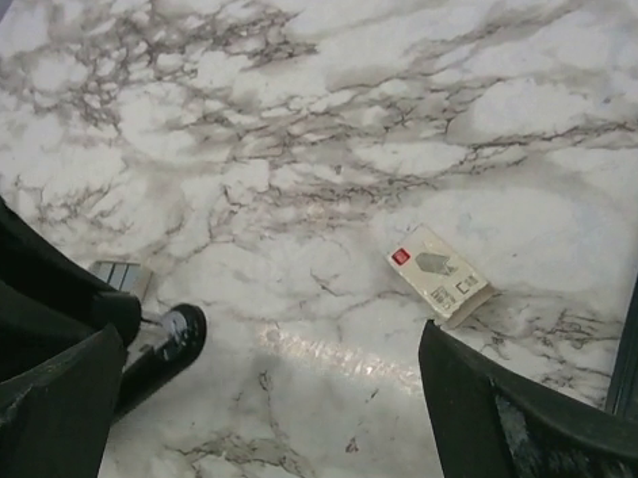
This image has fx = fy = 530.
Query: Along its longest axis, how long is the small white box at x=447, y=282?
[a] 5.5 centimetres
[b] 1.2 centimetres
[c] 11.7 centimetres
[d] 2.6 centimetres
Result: [a]
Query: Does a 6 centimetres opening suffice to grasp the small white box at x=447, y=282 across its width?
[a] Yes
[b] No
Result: [a]
